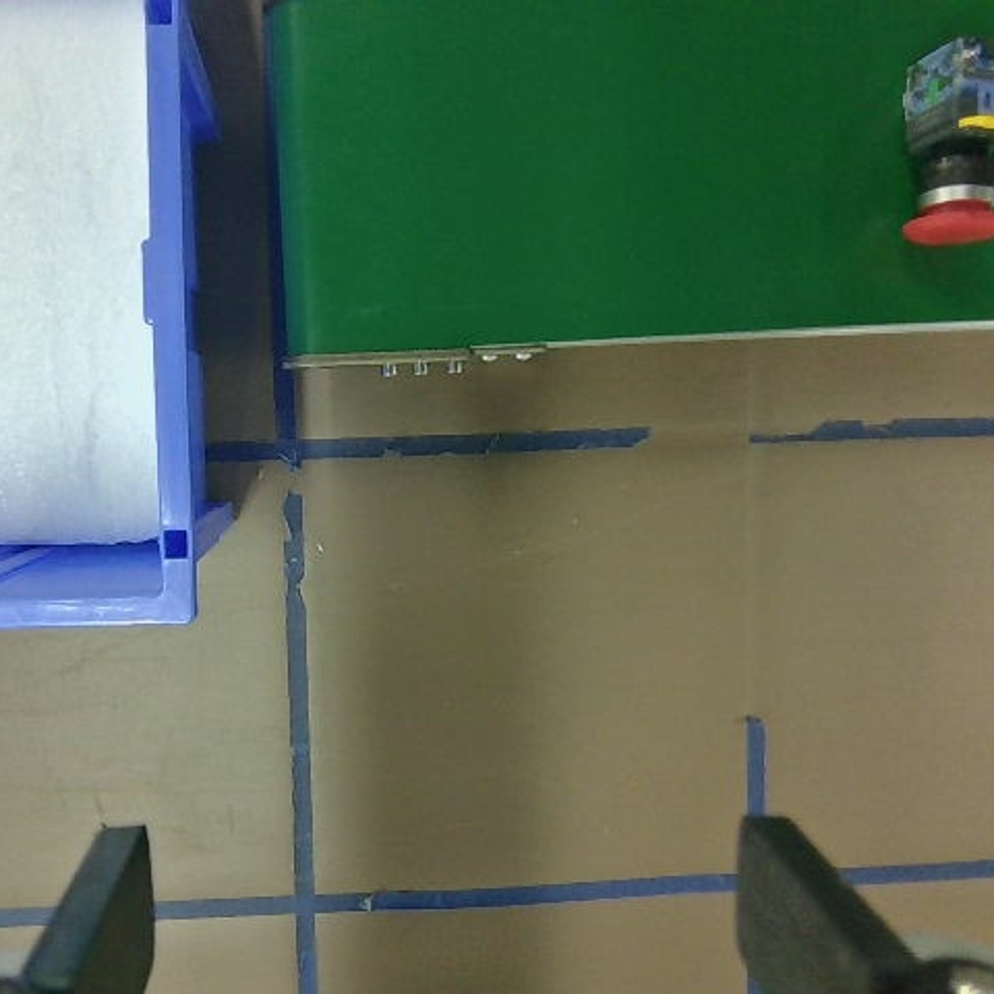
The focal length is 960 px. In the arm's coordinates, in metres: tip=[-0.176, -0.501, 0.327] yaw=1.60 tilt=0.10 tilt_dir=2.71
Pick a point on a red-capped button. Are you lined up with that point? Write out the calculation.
Red-capped button: at (961, 222)
Spot straight below the gripper: (363, 598)
Error right in the picture ≈ 0.246 m
Error up in the picture ≈ 0.162 m
Picture right, in the arm's axes = (cos(yaw), sin(yaw)) = (cos(1.60), sin(1.60)) = (-0.029, 1.000)
Picture up, in the arm's axes = (-sin(yaw), cos(yaw)) = (-1.000, -0.029)
Move = error right × picture right + error up × picture up = 0.246 × (-0.029, 1.000) + 0.162 × (-1.000, -0.029) = (-0.169, 0.241) m
Target = tip + move = (-0.176, -0.501) + (-0.169, 0.241) = (-0.345, -0.260) m
Distance to move = √((-0.169)² + 0.241²) = 0.294 m
Lined up (within 0.02 m)? 0.294 ≥ 0.02, so no
